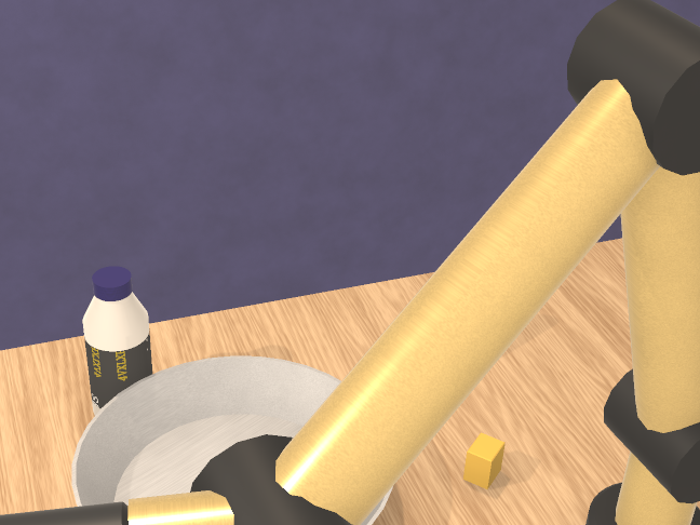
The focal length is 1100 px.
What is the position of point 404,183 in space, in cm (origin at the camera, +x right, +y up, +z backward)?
(7.4, 10.8, -148.7)

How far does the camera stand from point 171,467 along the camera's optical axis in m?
0.869

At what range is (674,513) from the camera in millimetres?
757

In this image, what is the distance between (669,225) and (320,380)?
38.8 cm

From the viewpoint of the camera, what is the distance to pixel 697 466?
2.338ft

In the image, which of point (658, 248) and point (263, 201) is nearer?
point (658, 248)

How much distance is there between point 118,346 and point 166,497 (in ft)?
1.159

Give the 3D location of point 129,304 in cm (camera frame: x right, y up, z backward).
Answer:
(-17.3, -3.3, -86.4)

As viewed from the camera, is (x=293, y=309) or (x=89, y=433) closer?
(x=89, y=433)

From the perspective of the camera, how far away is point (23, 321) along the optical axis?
139.3 cm

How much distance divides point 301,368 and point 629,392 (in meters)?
0.287

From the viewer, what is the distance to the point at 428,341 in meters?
0.526

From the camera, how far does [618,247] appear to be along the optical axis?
1174mm

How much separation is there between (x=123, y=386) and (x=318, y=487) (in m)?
0.408

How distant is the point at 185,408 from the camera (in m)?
0.911

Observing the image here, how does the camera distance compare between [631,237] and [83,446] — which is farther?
[83,446]

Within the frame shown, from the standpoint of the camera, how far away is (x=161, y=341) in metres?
1.008
